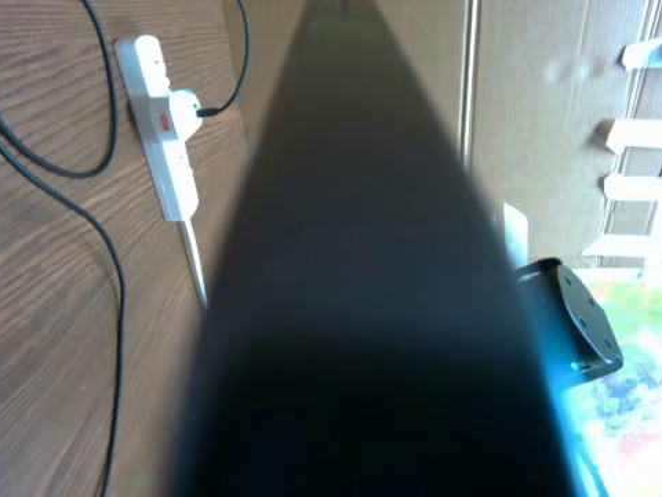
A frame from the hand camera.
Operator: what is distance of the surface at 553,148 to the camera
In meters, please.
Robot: The depth is 0.888 m.
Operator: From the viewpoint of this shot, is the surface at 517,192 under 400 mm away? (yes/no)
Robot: No
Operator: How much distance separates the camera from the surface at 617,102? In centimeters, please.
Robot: Depth: 83.3 cm.
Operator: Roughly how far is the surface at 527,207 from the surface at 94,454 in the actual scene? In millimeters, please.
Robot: Estimated: 886 mm.
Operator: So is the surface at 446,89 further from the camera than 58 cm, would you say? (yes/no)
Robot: Yes
